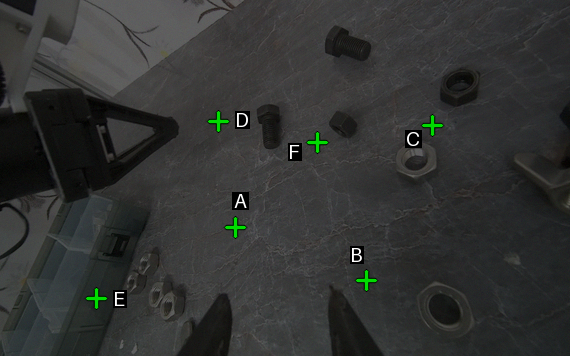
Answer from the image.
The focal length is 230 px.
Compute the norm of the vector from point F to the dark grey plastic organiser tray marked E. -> 32.5 centimetres
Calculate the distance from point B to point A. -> 13.2 centimetres
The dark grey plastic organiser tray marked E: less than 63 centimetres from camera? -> yep
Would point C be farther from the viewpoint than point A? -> nope
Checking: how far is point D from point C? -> 25.0 centimetres
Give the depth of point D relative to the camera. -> 32.1 centimetres
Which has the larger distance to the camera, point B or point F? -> point F
